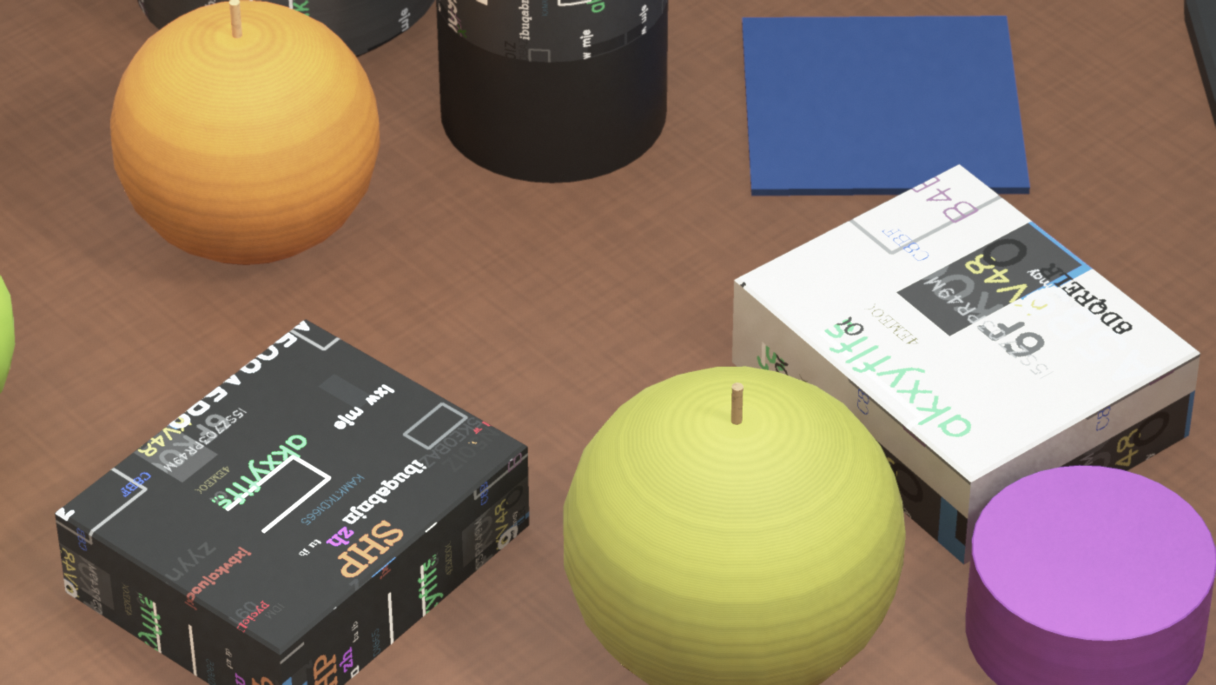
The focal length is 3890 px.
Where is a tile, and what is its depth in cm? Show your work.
Location: (880, 103)
Edge pixels: (746, 106), (1018, 104)
Size in the image = sqrt((1018 - 746)^2 + (106 - 104)^2) = 272 px
Real size: about 7.2 cm
Depth = focal length * real size / size in the image = 3890 * 7.2 / 272 = 103.0 cm
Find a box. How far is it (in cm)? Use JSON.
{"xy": [968, 349], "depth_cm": 91.8}
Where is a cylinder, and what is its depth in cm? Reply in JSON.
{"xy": [1089, 581], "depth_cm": 86.5}
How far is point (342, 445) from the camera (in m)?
0.90
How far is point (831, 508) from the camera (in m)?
0.83
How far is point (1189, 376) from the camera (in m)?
0.92
